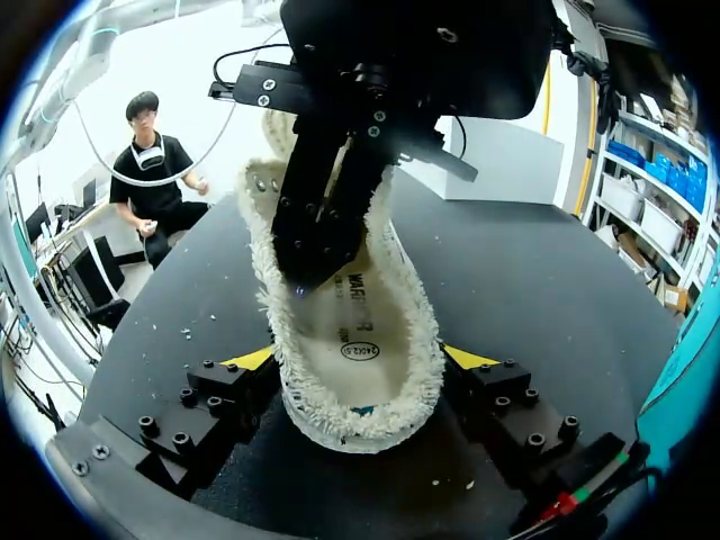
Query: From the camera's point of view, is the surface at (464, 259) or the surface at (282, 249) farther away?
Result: surface at (464, 259)
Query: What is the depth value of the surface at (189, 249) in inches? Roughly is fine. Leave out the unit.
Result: 9
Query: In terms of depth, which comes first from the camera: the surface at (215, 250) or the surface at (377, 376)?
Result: surface at (377, 376)
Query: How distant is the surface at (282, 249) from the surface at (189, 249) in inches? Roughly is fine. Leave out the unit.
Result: 8
